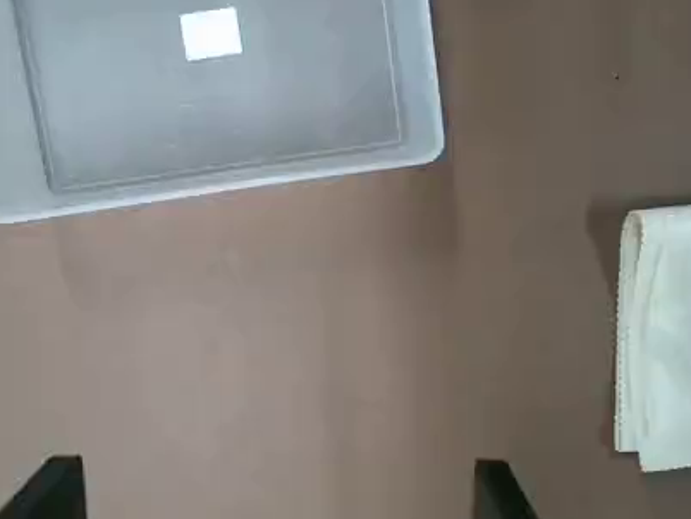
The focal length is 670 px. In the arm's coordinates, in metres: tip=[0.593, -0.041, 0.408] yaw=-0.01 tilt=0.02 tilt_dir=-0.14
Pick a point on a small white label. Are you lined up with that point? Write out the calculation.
Small white label: at (210, 33)
Going straight down, the gripper lands at: (306, 251)
Error right in the image ≈ -0.077 m
Error up in the image ≈ 0.177 m
Image right, in the arm's axes = (cos(yaw), sin(yaw)) = (cos(-0.01), sin(-0.01)) = (1.000, -0.010)
Image up, in the arm's axes = (-sin(yaw), cos(yaw)) = (0.010, 1.000)
Move = error right · image right + error up · image up = -0.077 · (1.000, -0.010) + 0.177 · (0.010, 1.000) = (-0.075, 0.178) m
Goal = tip + move = (0.593, -0.041) + (-0.075, 0.178) = (0.518, 0.137) m
Length of the move = √((-0.075)² + 0.178²) = 0.193 m
Lined up (within 0.02 m)? 0.193 ≥ 0.02, so no
